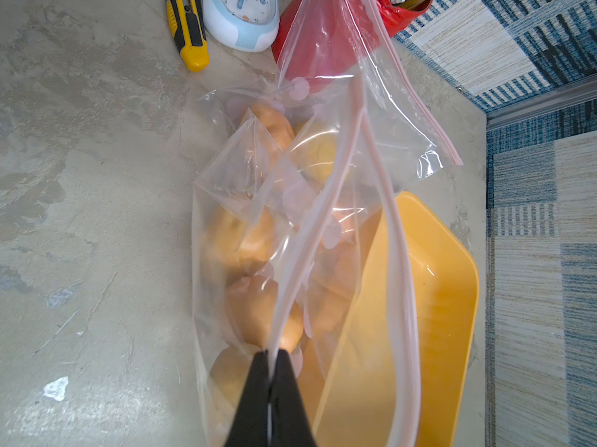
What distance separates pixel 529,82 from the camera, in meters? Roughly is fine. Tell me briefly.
Pixel 529,82 is at a depth of 0.63 m.
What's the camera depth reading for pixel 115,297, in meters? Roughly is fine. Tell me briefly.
Pixel 115,297 lies at roughly 0.23 m from the camera.
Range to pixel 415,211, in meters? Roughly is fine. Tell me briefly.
From the viewpoint of this photo, pixel 415,211 is 0.40 m away.
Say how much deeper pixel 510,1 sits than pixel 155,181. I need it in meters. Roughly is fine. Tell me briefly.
Pixel 510,1 is farther from the camera than pixel 155,181 by 0.21 m.
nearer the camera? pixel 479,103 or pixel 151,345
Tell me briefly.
Looking at pixel 479,103 and pixel 151,345, what sits nearer the lens is pixel 151,345.
